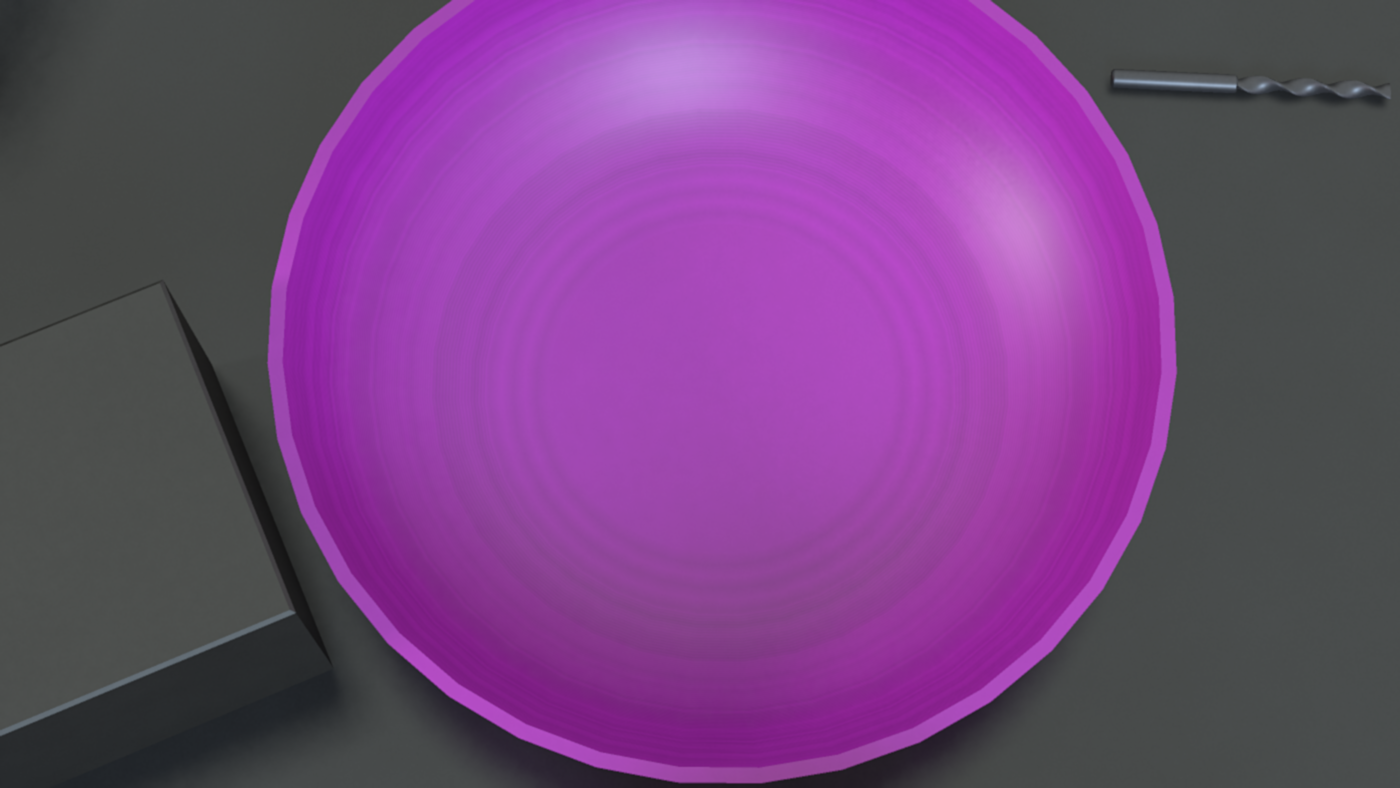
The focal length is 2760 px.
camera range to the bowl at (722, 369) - 24 inches.
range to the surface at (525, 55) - 24 inches.
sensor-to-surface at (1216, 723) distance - 23 inches.
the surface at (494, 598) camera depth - 23 inches.
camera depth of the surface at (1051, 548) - 22 inches.
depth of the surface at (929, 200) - 24 inches.
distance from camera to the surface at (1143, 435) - 22 inches.
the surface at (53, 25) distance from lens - 25 inches.
